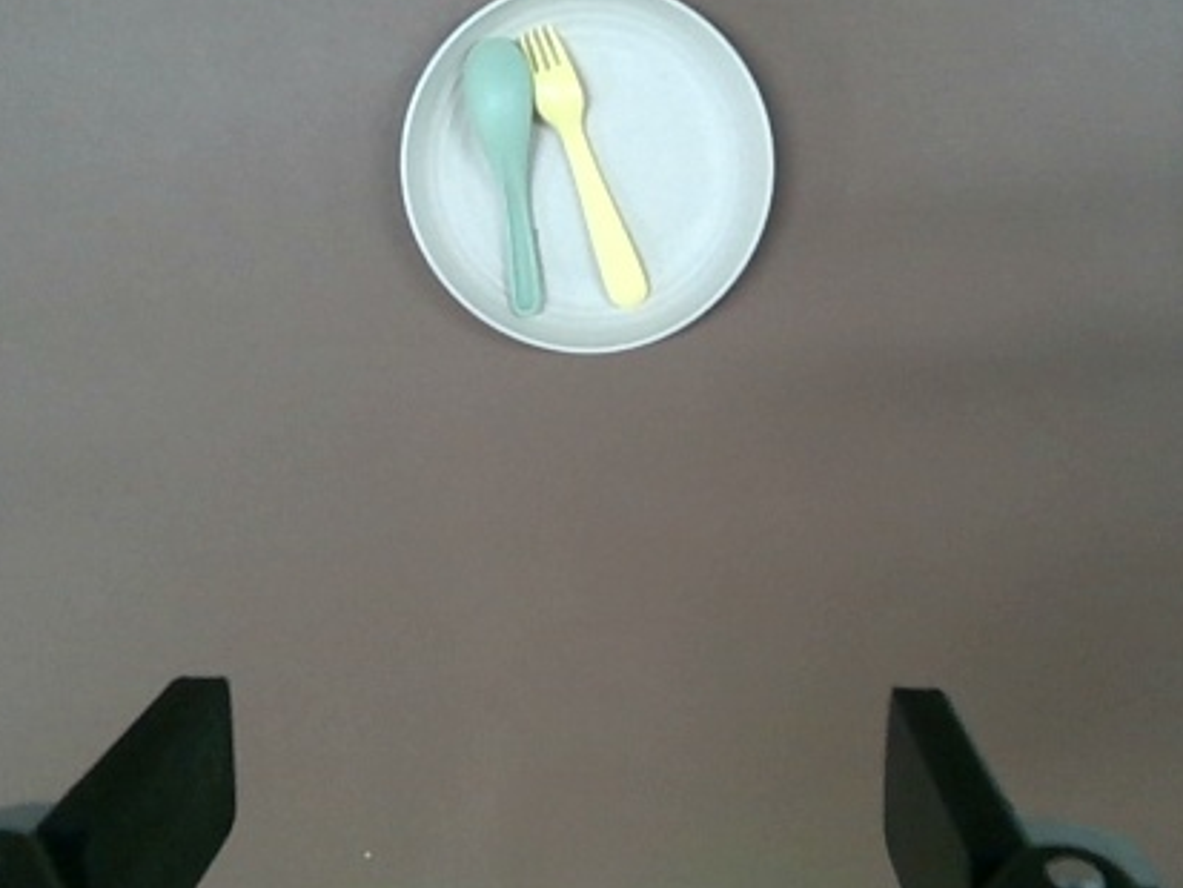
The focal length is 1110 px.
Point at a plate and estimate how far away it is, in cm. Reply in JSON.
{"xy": [674, 118], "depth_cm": 60.8}
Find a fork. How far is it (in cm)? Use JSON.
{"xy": [559, 104], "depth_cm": 59.6}
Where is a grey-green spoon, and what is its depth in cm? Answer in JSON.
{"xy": [496, 78], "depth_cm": 58.3}
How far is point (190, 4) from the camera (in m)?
0.600
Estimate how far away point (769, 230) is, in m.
0.622
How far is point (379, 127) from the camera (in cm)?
61.3
